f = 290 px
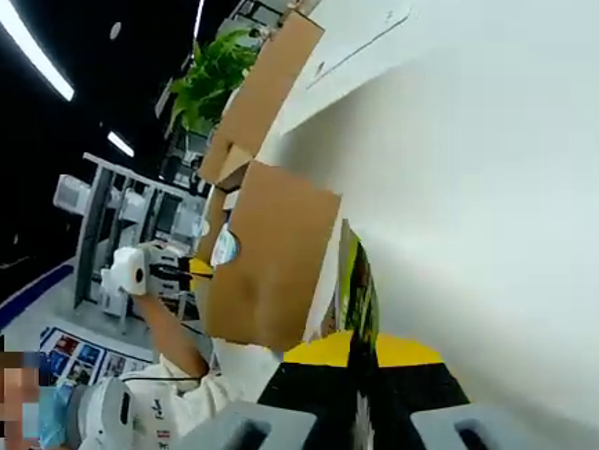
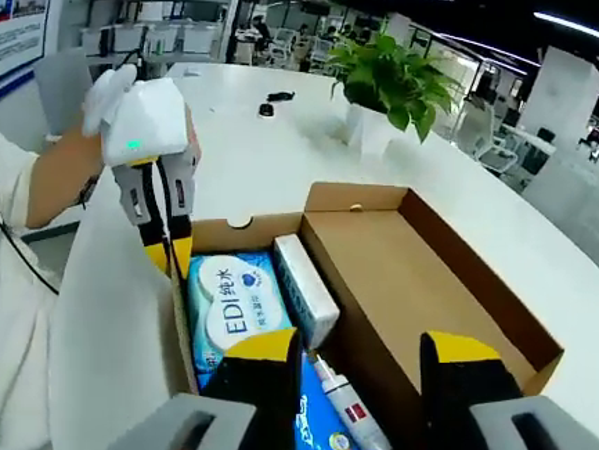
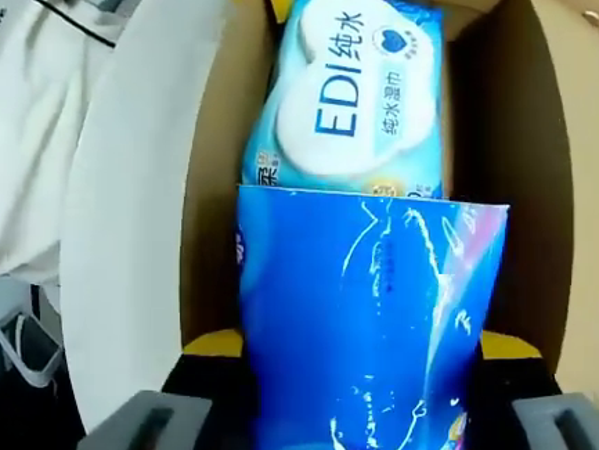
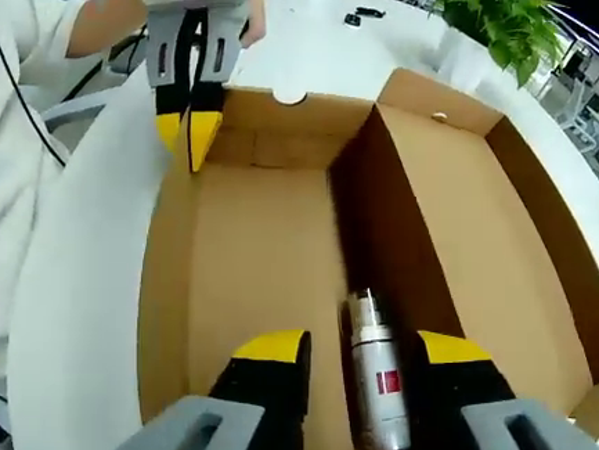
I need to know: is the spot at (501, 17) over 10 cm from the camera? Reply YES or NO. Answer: YES
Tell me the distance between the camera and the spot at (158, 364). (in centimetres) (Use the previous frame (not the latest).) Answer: Maybe 18.8 cm.
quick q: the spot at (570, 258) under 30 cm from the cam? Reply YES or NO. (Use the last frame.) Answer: YES
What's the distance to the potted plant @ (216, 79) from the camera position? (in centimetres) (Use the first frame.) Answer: About 76.9 cm from the camera.
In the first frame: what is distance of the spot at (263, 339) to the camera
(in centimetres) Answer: Looks like 22.5 cm.
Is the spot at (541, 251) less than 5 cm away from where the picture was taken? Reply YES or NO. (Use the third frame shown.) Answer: NO
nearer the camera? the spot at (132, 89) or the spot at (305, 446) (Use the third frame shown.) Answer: The spot at (305, 446) is closer to the camera.
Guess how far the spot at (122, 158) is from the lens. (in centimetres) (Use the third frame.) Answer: It's about 20.0 cm away.
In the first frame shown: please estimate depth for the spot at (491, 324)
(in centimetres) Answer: Maybe 10.6 cm.
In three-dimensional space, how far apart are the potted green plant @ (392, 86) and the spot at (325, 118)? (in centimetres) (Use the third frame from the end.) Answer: Best guess: 36.7 cm.
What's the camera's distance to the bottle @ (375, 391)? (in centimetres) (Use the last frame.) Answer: The bottle @ (375, 391) sits about 16.2 cm away.
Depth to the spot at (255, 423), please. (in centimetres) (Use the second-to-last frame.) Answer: Its depth is about 8.2 cm.
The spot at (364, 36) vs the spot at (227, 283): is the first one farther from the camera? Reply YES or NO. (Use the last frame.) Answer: YES
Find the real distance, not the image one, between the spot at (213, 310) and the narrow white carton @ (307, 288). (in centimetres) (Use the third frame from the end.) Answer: Roughly 9.5 cm.
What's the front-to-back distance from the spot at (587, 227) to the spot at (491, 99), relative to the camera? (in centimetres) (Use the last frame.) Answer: Close to 22.3 cm.
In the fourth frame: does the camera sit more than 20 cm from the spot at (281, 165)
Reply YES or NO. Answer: YES
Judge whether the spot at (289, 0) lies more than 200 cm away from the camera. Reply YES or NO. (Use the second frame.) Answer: YES
